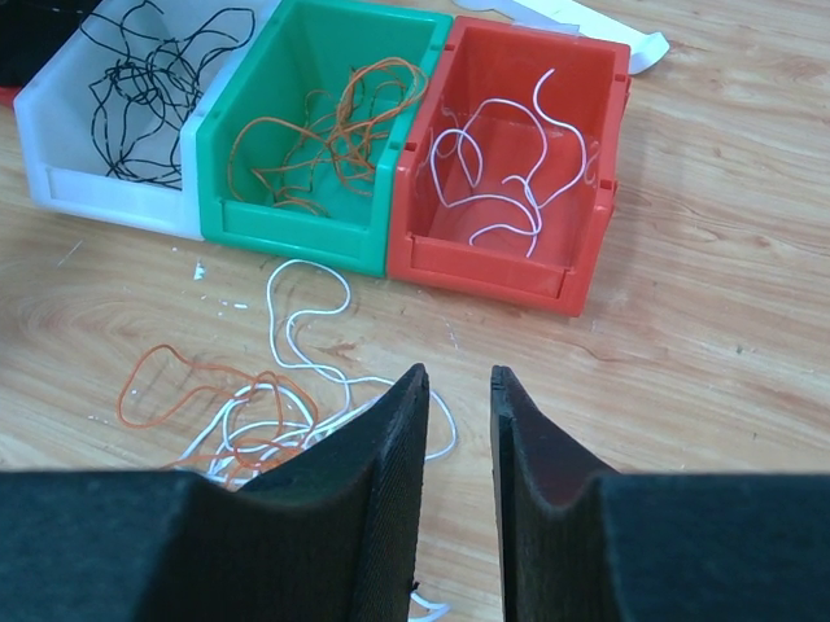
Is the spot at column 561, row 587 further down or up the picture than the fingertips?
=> Down
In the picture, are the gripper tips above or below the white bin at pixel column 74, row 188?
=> Below
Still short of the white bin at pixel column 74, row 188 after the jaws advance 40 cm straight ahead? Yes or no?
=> No
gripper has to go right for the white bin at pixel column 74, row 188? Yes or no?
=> No
